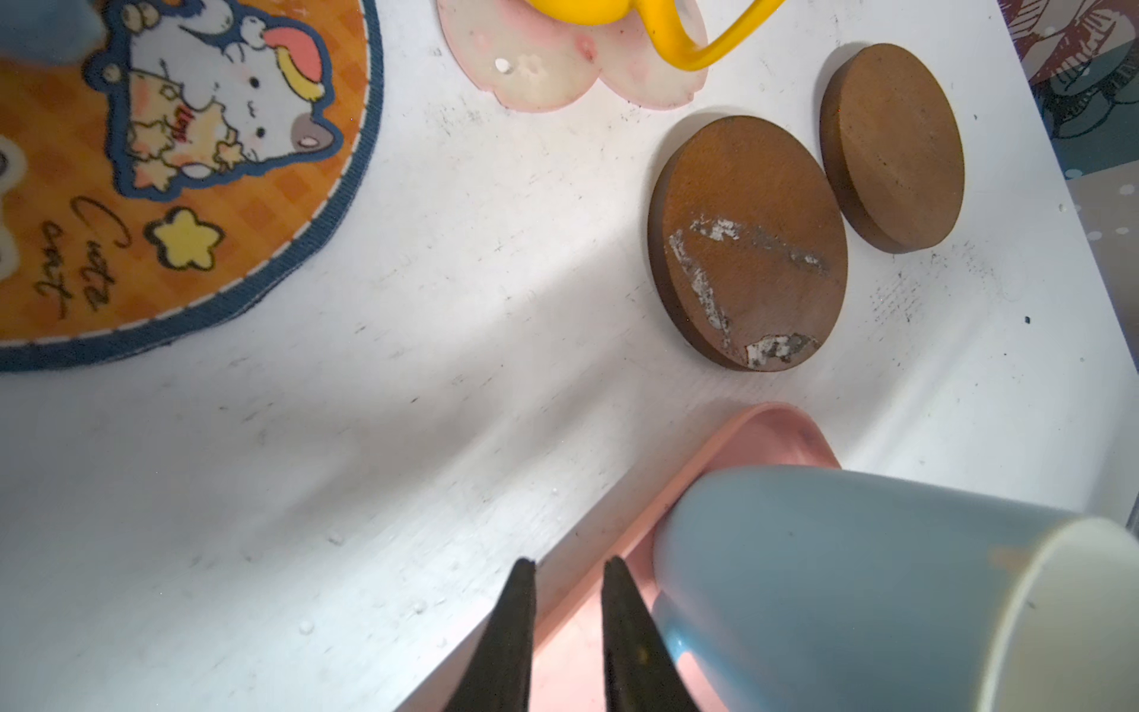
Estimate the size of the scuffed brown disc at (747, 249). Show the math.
Actual size ≈ 10.7 cm
Opposite edges: (747, 117), (747, 369)
Size in pixels = 369 - 117 = 252 px
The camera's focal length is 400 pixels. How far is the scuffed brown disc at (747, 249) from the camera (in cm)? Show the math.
Depth = focal length × actual size / size in pixels = 400 × 10.7 / 252 = 17.0 cm
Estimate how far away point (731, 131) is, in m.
0.18
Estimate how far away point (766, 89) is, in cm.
20.2
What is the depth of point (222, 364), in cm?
11.6
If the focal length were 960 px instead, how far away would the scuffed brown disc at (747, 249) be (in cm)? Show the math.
Depth = focal length × actual size / size in pixels = 960 × 10.7 / 252 = 40.8 cm
